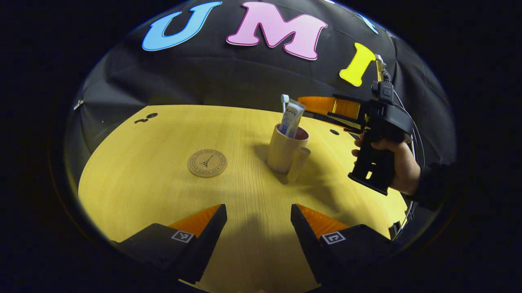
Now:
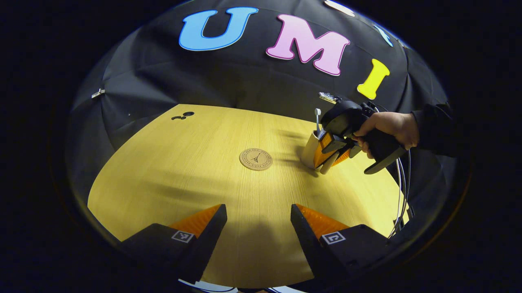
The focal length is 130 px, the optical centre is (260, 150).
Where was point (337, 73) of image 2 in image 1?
[313, 57]
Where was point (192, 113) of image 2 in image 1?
[156, 114]
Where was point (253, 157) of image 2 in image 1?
[202, 161]
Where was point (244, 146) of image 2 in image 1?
[196, 148]
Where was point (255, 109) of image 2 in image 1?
[223, 104]
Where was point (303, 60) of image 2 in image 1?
[271, 44]
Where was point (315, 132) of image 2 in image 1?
[280, 127]
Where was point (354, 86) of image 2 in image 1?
[335, 72]
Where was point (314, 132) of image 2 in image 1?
[278, 126]
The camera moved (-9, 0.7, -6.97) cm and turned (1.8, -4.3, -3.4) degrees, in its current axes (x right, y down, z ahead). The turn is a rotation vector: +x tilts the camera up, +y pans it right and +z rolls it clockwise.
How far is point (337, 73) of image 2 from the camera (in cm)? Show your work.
Same point in image 1: (313, 57)
Lens distortion: too large to triangulate
Depth by eye ≈ 42.2 cm
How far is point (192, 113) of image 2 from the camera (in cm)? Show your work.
Same point in image 1: (156, 114)
Lens distortion: too large to triangulate
Depth by eye ≈ 51.4 cm
